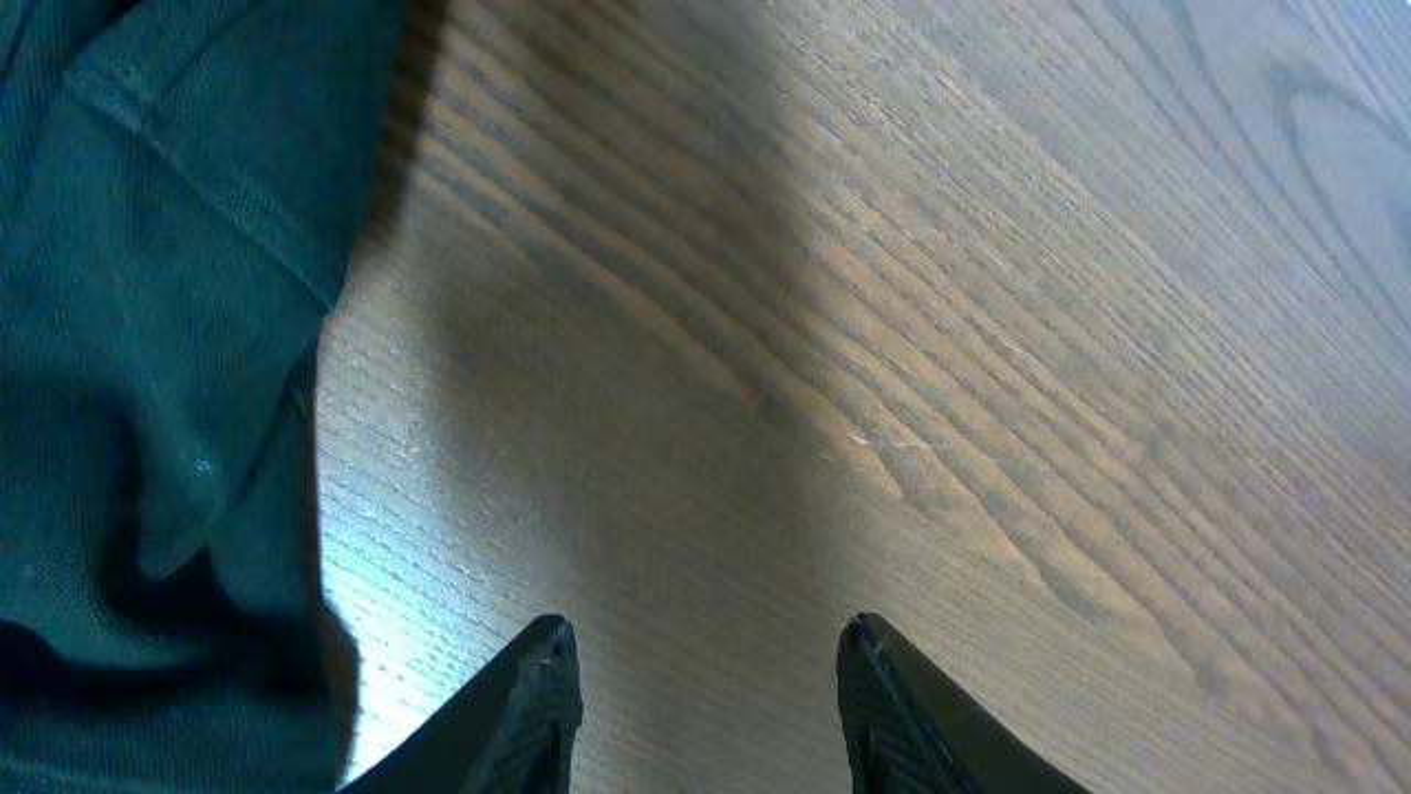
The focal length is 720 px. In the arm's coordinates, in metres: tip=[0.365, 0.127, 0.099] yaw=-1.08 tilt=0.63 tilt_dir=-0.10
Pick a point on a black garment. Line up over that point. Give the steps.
Black garment: pixel (192, 106)
Spot straight below the gripper: (558, 540)
Error right in the picture ≈ -0.076 m
Error up in the picture ≈ 0.086 m
Picture right, in the arm's axes = (cos(yaw), sin(yaw)) = (cos(-1.08), sin(-1.08)) = (0.471, -0.882)
Picture up, in the arm's axes = (-sin(yaw), cos(yaw)) = (0.882, 0.471)
Move = error right · picture right + error up · picture up = -0.076 · (0.471, -0.882) + 0.086 · (0.882, 0.471) = (0.040, 0.108) m
New position = tip + move = (0.365, 0.127) + (0.040, 0.108) = (0.405, 0.235) m
Distance to move = √(0.040² + 0.108²) = 0.115 m
Lined up to begin with (within 0.02 m)? 0.115 ≥ 0.02, so no
